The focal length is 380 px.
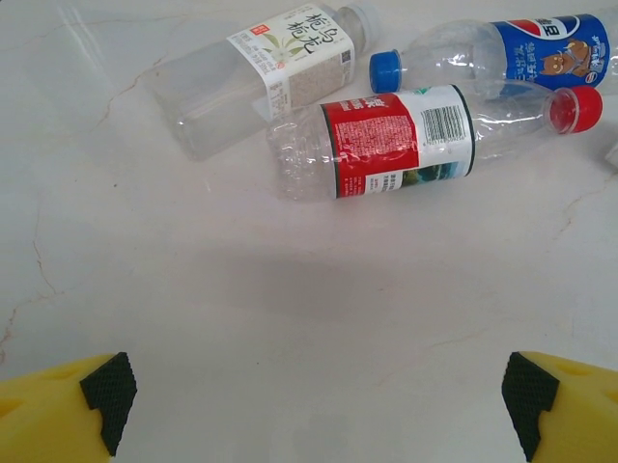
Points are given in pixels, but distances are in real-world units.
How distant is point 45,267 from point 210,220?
0.113 m

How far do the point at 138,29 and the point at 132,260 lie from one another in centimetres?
25.9

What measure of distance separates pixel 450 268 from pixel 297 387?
4.79 inches

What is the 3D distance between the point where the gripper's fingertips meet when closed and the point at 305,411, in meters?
0.132

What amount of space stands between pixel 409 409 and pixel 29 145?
0.343 meters

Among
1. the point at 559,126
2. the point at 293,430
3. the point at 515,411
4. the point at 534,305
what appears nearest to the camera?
the point at 515,411

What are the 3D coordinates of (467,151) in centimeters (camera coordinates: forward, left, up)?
(23.8, -10.0, 5.0)

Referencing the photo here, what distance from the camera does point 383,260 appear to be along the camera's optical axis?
0.250m

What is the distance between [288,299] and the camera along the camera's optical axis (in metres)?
0.239

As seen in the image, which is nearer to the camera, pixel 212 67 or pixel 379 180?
pixel 379 180

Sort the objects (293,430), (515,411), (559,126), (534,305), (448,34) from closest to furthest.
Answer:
(515,411)
(293,430)
(534,305)
(559,126)
(448,34)

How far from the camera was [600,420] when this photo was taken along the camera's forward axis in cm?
6.2

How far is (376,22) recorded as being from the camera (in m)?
0.318

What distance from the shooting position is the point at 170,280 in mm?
247

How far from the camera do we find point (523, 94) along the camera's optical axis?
27.0 cm

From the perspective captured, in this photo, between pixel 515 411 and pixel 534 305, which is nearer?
pixel 515 411

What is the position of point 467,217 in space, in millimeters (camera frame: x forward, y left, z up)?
(265, -111, 9)

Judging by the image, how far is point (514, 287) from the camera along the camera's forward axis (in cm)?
23.9

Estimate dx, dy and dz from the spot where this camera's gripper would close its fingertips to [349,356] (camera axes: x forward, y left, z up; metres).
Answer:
(0.128, -0.022, -0.039)

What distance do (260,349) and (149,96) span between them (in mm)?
241

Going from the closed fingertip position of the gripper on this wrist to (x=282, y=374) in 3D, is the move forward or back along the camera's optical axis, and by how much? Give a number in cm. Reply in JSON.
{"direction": "forward", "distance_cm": 12.4}

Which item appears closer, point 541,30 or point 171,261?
point 171,261

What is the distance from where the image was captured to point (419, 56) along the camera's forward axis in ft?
0.946

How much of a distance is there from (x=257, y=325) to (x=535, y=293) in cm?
17.5

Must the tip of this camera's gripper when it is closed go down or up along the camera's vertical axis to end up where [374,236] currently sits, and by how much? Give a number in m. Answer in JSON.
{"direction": "up", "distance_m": 0.031}

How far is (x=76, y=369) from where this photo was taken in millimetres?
83

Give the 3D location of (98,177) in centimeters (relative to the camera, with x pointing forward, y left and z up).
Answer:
(28.8, 16.1, 4.0)
